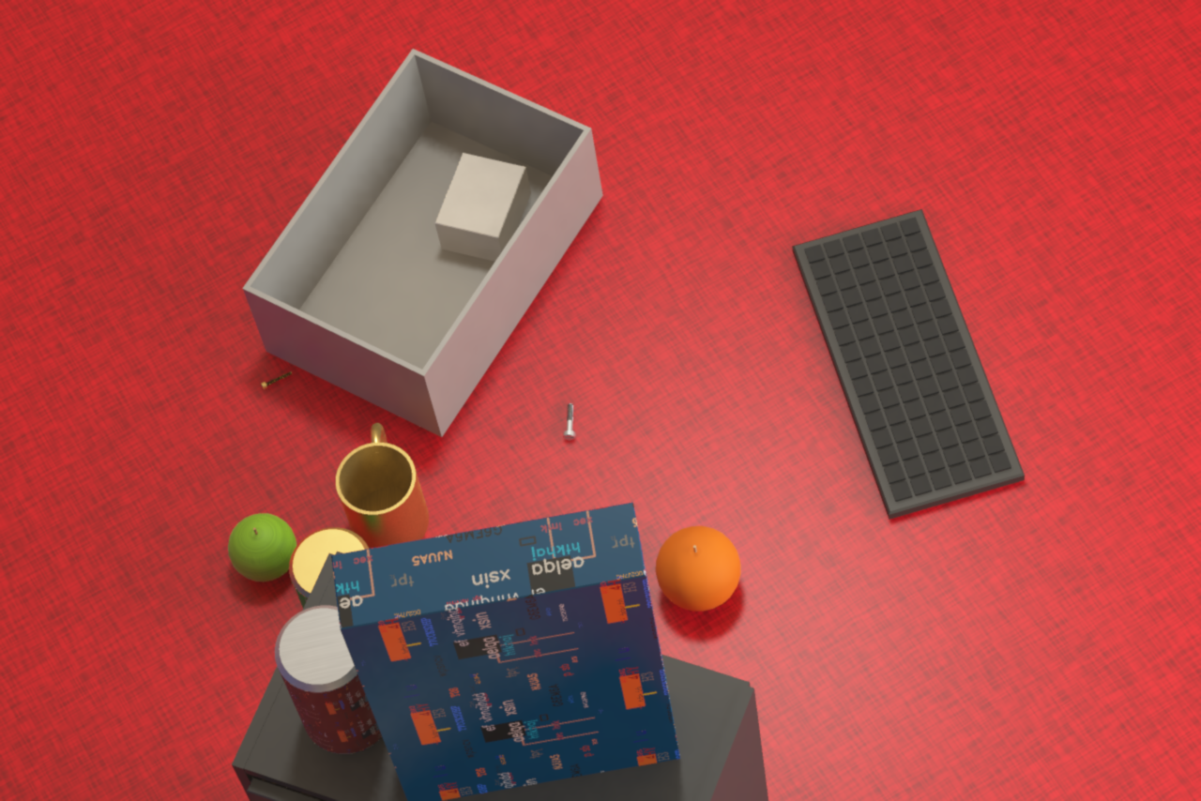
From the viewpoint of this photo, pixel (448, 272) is 314 centimeters away.
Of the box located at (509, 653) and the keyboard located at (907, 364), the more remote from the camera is the keyboard.
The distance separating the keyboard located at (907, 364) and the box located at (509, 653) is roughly 99 centimeters.
